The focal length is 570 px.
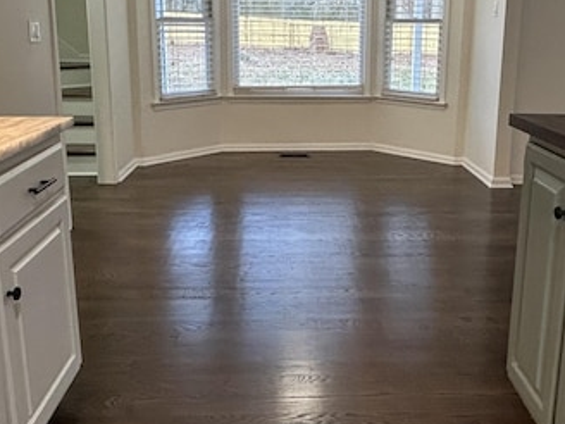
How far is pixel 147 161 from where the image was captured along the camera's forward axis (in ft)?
16.9

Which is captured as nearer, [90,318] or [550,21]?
[90,318]

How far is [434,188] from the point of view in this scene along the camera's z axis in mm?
4437

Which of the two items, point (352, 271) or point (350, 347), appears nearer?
point (350, 347)

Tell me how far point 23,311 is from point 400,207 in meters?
2.86

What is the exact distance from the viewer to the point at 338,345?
7.76 ft

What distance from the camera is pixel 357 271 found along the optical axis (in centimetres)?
303

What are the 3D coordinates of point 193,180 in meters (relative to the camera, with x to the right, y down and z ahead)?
(-0.71, -0.27, 4.71)

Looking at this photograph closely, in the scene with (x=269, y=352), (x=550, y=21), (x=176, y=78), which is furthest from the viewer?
(x=176, y=78)

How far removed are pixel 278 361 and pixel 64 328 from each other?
793 mm

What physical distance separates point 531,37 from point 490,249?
6.53 ft

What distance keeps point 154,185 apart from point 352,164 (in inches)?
69.3

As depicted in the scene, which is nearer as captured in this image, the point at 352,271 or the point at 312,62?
the point at 352,271

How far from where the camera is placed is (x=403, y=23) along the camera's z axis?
5.17 meters

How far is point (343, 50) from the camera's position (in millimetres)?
5465

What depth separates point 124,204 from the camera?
411 cm

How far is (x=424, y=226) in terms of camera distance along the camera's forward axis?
3648 mm

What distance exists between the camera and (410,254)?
3.23 meters

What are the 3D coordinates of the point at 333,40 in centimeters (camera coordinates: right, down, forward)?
(50, -168, 543)

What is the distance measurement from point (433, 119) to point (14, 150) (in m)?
4.34

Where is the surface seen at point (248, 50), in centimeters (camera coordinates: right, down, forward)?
(-32, -157, 545)

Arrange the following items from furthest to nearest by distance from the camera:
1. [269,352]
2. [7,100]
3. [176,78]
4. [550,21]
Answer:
[176,78] → [550,21] → [7,100] → [269,352]

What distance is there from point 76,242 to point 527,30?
11.7 feet
